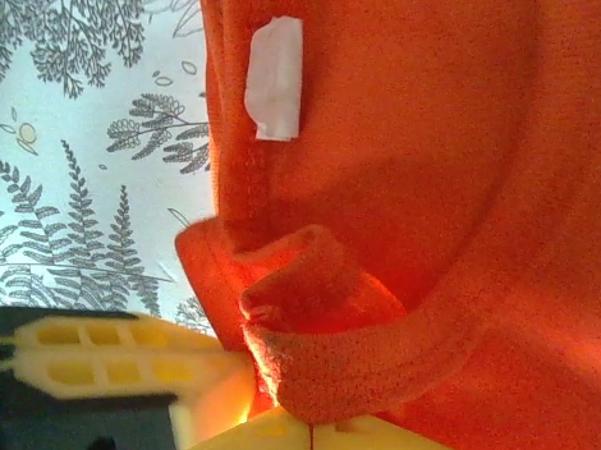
### After a horizontal flip (left swapped with right), which half of the image would the part of the t-shirt at 467,261 be in, left or right?
Left.

### Is the t-shirt at 467,261's pixel x-coordinate greater than half the image width?
Yes.

